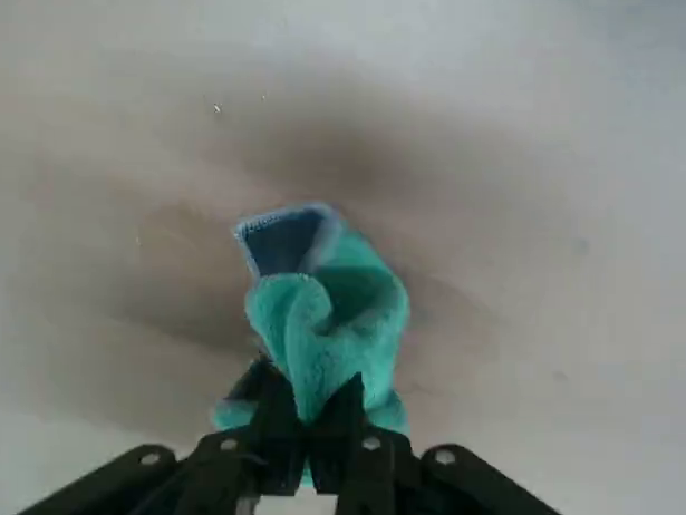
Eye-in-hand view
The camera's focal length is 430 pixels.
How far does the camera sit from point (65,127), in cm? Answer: 21.0 cm
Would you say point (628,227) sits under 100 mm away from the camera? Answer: no
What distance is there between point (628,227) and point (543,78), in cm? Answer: 9.2 cm
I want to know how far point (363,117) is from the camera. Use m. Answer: 0.203 m
